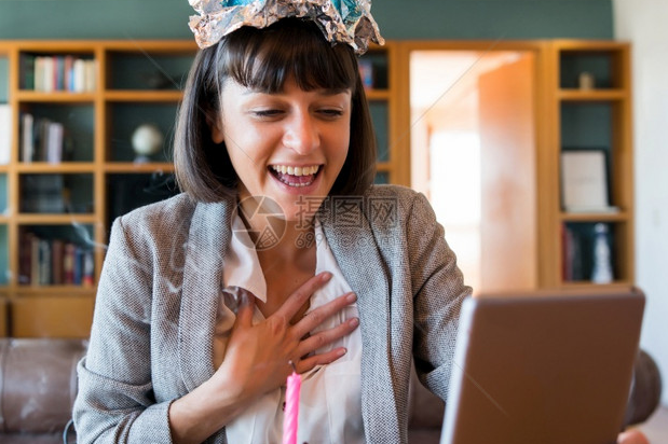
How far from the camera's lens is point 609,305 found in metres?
0.44

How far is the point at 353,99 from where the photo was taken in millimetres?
998

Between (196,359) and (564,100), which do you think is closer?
(196,359)

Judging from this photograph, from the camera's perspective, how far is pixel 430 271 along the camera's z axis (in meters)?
0.98

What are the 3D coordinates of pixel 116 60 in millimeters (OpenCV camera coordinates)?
(-1207, -893, 4353)

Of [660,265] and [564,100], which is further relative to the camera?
[564,100]

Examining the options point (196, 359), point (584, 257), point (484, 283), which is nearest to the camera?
point (484, 283)

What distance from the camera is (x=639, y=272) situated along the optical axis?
3.97m

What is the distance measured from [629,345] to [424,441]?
1159 millimetres

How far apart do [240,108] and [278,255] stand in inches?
9.5

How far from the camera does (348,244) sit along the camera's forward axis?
39.3 inches

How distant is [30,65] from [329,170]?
3436 millimetres

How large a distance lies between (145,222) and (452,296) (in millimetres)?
382

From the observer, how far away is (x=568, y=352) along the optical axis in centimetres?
44

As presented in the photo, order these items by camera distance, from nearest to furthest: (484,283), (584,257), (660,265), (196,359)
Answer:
1. (484,283)
2. (196,359)
3. (660,265)
4. (584,257)

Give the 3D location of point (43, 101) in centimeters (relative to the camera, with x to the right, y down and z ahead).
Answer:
(-129, -54, 350)

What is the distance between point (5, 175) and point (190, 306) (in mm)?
4213

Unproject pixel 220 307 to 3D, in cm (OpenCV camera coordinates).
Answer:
(-13, 10, 93)

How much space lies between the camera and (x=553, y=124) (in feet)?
14.0

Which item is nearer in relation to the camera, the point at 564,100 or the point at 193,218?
the point at 193,218

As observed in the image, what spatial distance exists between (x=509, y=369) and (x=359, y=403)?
52 centimetres

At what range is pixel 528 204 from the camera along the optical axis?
33.0 inches

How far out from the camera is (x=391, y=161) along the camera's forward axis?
1769mm
